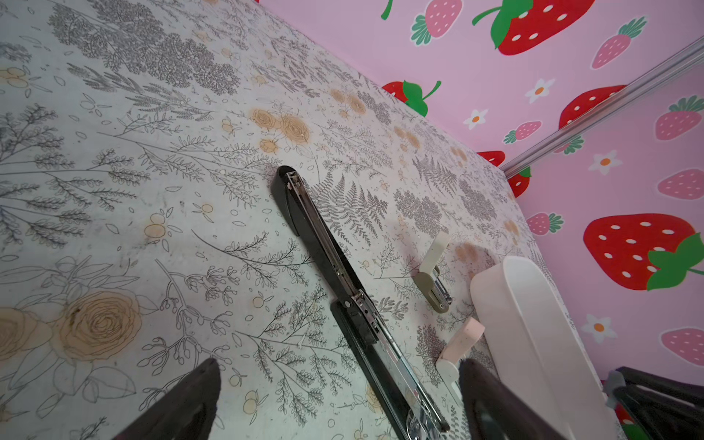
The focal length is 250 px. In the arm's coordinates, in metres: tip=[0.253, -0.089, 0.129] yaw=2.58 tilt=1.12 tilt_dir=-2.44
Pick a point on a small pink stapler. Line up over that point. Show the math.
Small pink stapler: pixel (470, 332)
Spot straight below the gripper: (250, 386)
Gap right in the image ≈ 0.195 m
Gap up in the image ≈ 0.043 m
Image right, in the arm's axes = (cos(yaw), sin(yaw)) = (cos(2.58), sin(2.58)) = (-0.846, 0.533)
Image up, in the arm's axes = (-sin(yaw), cos(yaw)) = (-0.533, -0.846)
Move = gap right × image right + gap up × image up = 0.195 × (-0.846, 0.533) + 0.043 × (-0.533, -0.846) = (-0.188, 0.068) m
Goal = tip + move = (0.253, -0.089) + (-0.188, 0.068) = (0.065, -0.021) m
Distance to move = √((-0.188)² + 0.068²) = 0.200 m
Already lined up (within 0.02 m)? 0.200 ≥ 0.02, so no
